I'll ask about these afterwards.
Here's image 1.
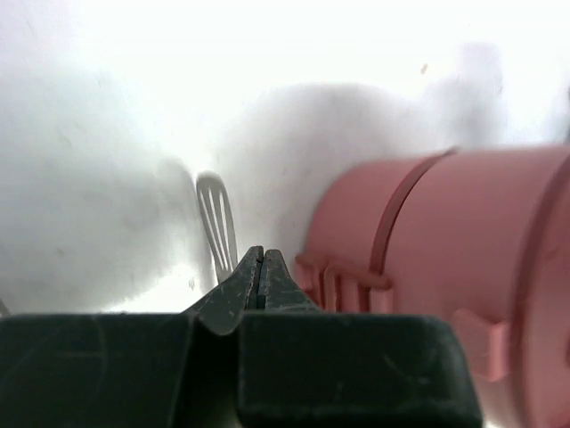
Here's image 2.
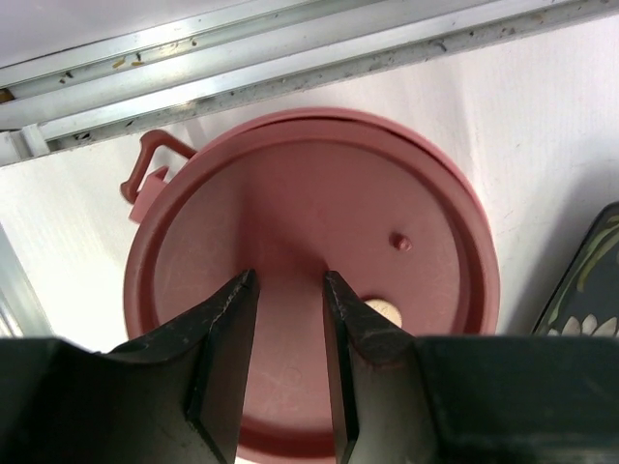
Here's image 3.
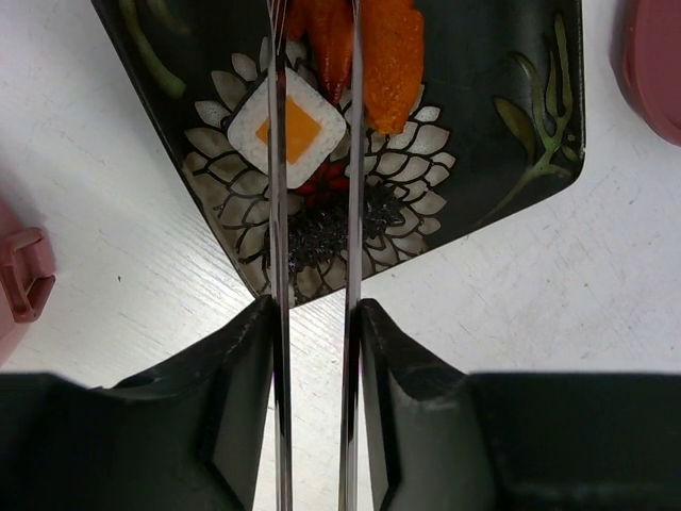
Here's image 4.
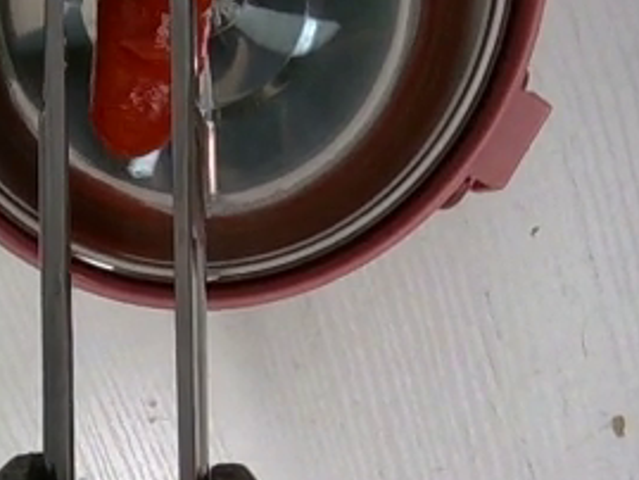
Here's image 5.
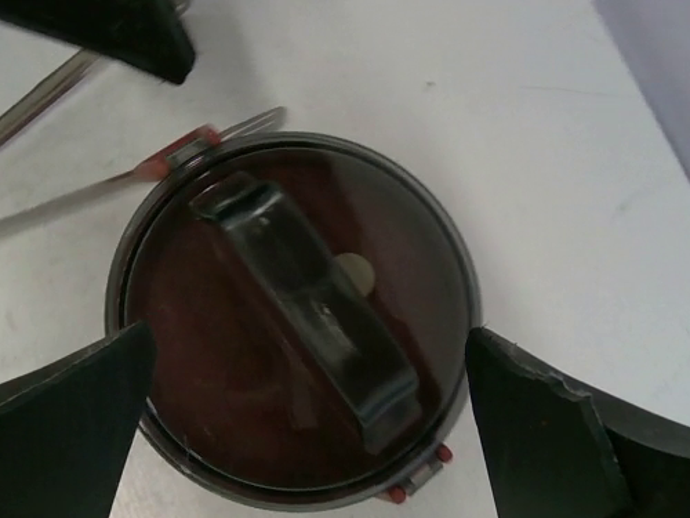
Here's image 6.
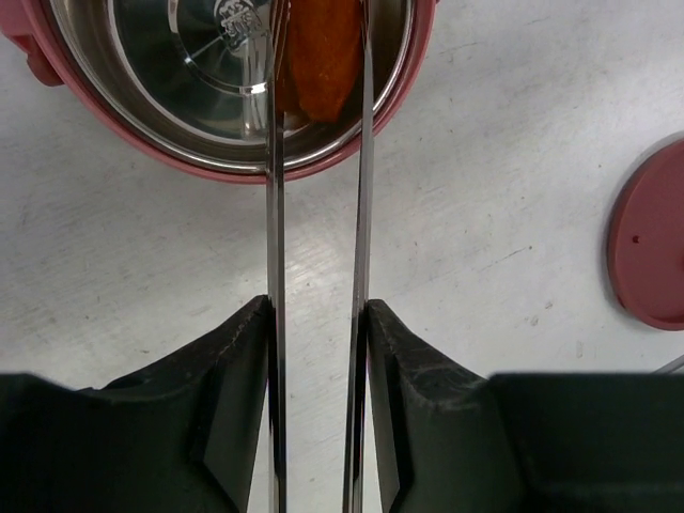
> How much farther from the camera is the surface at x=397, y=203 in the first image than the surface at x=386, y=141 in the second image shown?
5.1 centimetres.
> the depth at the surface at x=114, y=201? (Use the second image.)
Around 21.3 centimetres.
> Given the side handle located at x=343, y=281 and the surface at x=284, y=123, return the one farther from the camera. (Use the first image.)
The surface at x=284, y=123.
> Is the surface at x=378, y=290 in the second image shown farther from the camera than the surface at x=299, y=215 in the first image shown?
Nope.
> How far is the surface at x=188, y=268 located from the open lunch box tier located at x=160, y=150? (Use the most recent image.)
Around 8.5 centimetres.
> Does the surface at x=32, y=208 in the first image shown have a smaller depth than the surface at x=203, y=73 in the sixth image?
Yep.
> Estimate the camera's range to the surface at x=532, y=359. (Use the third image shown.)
Around 31.8 centimetres.
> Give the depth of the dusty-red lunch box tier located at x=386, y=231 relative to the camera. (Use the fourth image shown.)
Around 21.2 centimetres.
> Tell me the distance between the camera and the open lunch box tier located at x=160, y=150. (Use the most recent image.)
Around 15.5 centimetres.
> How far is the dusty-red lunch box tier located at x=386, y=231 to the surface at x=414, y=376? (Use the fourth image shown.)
Around 8.8 centimetres.
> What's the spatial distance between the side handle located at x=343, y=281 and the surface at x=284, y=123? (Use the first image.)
Around 10.7 centimetres.
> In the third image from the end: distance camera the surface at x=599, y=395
Around 29.4 centimetres.
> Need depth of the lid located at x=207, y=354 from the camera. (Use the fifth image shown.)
Around 19.6 centimetres.
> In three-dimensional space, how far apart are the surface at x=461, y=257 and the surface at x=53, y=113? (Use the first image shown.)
Around 19.5 centimetres.
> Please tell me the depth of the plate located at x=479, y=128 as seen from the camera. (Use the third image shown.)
Around 21.7 centimetres.
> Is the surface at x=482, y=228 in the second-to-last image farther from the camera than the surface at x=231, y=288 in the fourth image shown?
Yep.
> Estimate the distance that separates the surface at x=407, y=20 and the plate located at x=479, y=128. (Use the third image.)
Around 6.9 centimetres.
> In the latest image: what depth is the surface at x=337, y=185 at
Around 23.7 centimetres.
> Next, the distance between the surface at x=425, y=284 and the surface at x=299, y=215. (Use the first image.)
Around 10.4 centimetres.
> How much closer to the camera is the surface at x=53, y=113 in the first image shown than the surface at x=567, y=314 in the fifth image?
22.3 centimetres.
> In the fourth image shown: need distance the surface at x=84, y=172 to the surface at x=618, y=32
Around 15.0 centimetres.
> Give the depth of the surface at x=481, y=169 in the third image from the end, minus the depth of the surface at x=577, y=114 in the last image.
-5.5 centimetres.
